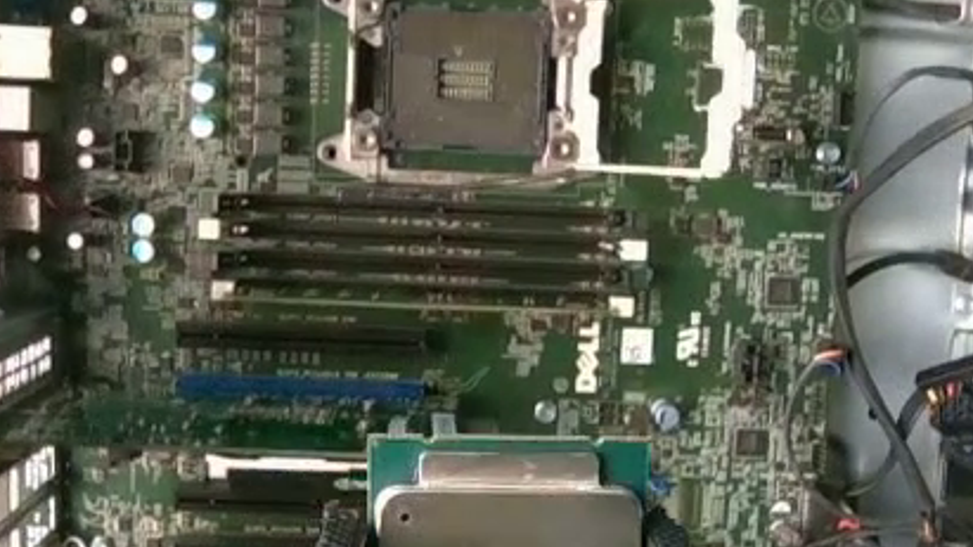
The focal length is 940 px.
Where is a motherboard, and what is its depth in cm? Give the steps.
Location: (453, 126)
Edges: (48, 216), (827, 216)
Apparent span = 827 - 48 = 779 px
Physical span ~ 28.4 cm
Distance = focal length * physical span / apparent span = 940 * 28.4 / 779 = 34.3 cm
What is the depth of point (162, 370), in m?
0.347
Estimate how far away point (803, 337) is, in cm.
35.1
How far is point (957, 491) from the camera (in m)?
0.303
